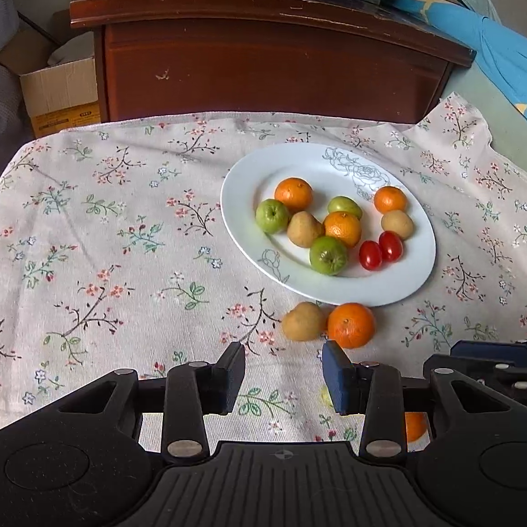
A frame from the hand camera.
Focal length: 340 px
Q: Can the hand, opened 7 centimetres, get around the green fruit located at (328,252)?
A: yep
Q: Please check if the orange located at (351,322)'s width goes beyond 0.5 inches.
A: yep
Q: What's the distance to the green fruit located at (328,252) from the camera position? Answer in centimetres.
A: about 24.4 centimetres
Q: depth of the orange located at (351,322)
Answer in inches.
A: about 8.6 inches
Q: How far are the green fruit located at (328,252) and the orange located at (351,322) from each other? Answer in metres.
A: about 0.055 metres
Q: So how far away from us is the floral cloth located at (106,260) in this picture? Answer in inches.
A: about 9.4 inches
